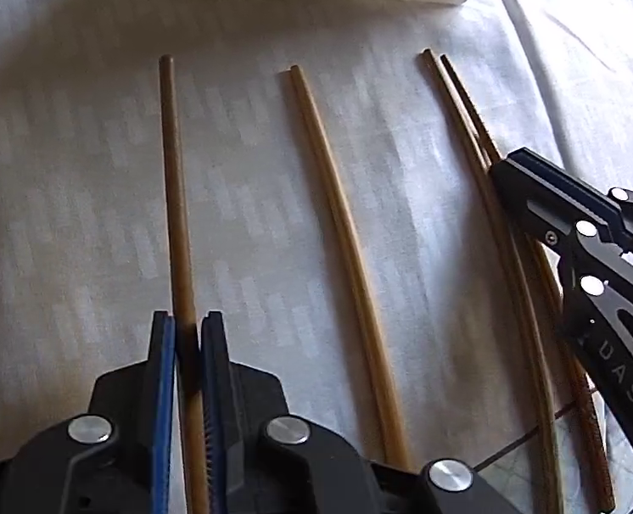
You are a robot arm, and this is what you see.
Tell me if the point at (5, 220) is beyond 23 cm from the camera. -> No.
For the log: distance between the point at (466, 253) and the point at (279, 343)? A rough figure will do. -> 8 cm.
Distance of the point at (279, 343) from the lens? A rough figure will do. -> 16 cm.
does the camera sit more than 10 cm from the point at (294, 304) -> Yes.
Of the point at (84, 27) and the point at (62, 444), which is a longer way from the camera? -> The point at (84, 27).
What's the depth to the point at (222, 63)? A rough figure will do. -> 17 cm.
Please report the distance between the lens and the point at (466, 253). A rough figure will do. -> 19 cm.
